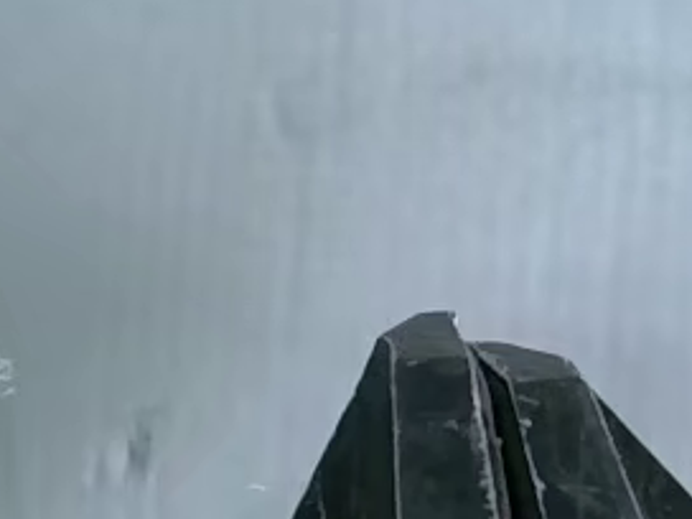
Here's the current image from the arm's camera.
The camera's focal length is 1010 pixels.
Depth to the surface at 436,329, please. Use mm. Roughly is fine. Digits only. 86
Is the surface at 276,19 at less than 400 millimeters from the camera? Yes
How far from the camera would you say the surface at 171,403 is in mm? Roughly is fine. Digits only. 201
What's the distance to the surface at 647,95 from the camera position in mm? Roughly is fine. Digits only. 193
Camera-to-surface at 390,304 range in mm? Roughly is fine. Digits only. 195
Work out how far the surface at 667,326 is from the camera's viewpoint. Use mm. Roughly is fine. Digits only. 188
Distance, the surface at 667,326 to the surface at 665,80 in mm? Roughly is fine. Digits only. 48
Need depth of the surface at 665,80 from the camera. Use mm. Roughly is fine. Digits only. 193
